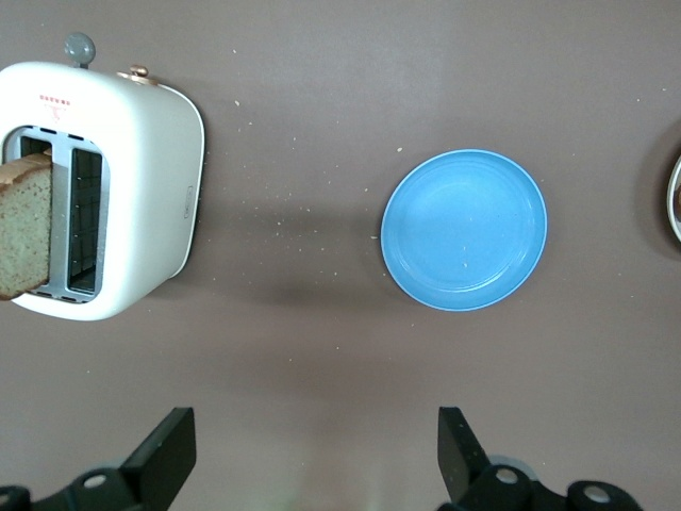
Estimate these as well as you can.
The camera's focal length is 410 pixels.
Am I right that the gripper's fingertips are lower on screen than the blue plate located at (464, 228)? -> yes
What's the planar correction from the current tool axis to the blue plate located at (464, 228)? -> 0.159 m to the right, then 0.071 m up
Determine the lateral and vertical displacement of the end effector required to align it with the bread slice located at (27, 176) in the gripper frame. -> 0.235 m to the left, then 0.113 m up
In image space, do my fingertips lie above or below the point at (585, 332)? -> below
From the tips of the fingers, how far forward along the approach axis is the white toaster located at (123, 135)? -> approximately 0.181 m
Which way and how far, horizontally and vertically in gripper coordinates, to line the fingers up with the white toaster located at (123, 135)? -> 0.168 m to the left, then 0.148 m up
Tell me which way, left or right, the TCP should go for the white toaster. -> left
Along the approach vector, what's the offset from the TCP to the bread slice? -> approximately 0.162 m
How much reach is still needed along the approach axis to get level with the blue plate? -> approximately 0.353 m
